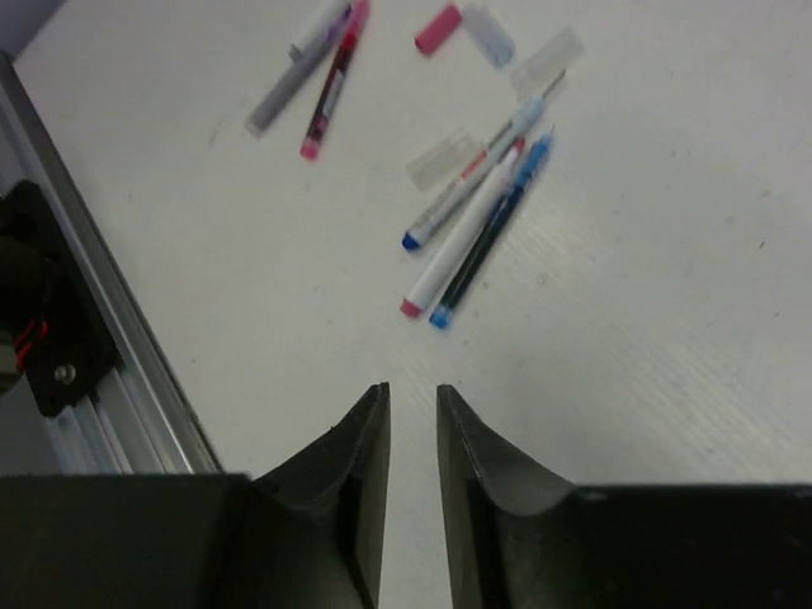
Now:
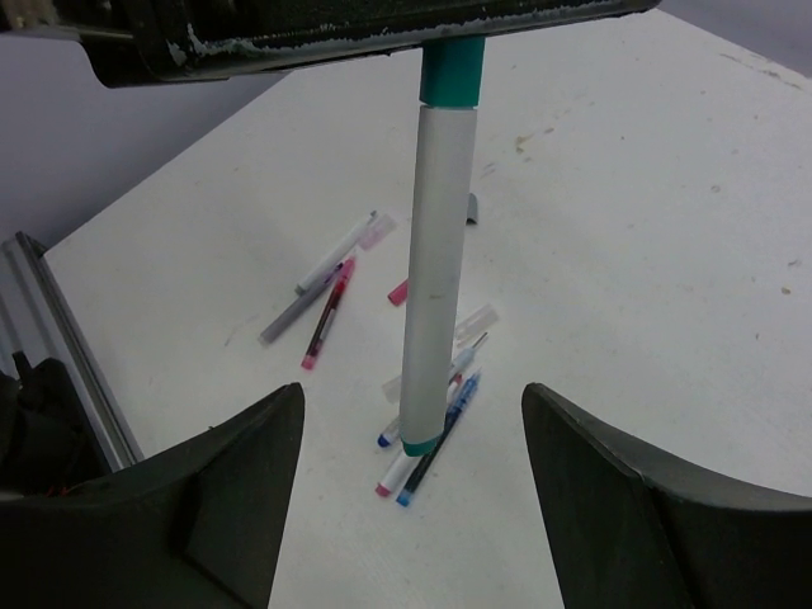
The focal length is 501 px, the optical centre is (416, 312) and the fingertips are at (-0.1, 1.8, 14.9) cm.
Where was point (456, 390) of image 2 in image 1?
[515, 161]
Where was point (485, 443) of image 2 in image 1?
[560, 235]
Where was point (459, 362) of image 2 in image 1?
[522, 119]
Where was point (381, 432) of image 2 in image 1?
[406, 229]
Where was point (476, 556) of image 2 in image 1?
[545, 395]
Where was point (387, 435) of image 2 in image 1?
[415, 233]
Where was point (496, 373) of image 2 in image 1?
[579, 131]
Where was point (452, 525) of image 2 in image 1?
[509, 353]
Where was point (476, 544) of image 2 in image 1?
[545, 379]
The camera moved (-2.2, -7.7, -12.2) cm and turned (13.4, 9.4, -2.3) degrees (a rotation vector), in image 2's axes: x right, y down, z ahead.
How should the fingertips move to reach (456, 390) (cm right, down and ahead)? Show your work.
Same point in image 1: (515, 161)
Lens distortion: small
Corrected for the turn = (515, 161) rotated by (-13.4, -9.4, 2.3) degrees = (432, 286)
Parallax in y = 286 - 390 = -104 px
Pixels from centre = 286 - 312 = -26 px
Depth = (focal length × move down - pixels from centre × move ahead) / parallax = (501 × (-7.7) - (-26) × (-12.2)) / (-104) = (-3857.7 - 317.2) / (-104) = -4174.9 / (-104) = 40.1 cm
Right of the camera = (x - centre x) × depth / focal length = (456 - 416) × 40.1 / 501 = 3.2 cm
Down from the camera = (y - centre y) × depth / focal length = (390 - 312) × 40.1 / 501 = 6.2 cm
From the fingertips = (right, down, depth) - fingertips = (3.2, 6.2, 40.1) - (-0.1, 1.8, 14.9) = (3.3, 4.4, 25.2) cm
Is that point where the fingertips would close? no
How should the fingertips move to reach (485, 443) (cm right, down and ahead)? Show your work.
Same point in image 1: (560, 235)
Lens distortion: small
Corrected for the turn = (560, 235) rotated by (-13.4, -9.4, 2.3) degrees = (474, 358)
Parallax in y = 358 - 443 = -85 px
Pixels from centre = 358 - 312 = 46 px
Depth = (focal length × move down - pixels from centre × move ahead) / parallax = (501 × (-7.7) - 46 × (-12.2)) / (-85) = (-3857.7 - (-561.2)) / (-85) = -3296.5 / (-85) = 38.8 cm
Right of the camera = (x - centre x) × depth / focal length = (485 - 416) × 38.8 / 501 = 5.3 cm
Down from the camera = (y - centre y) × depth / focal length = (443 - 312) × 38.8 / 501 = 10.1 cm
From the fingertips = (right, down, depth) - fingertips = (5.3, 10.1, 38.8) - (-0.1, 1.8, 14.9) = (5.4, 8.3, 23.9) cm
Is that point where the fingertips would close? no
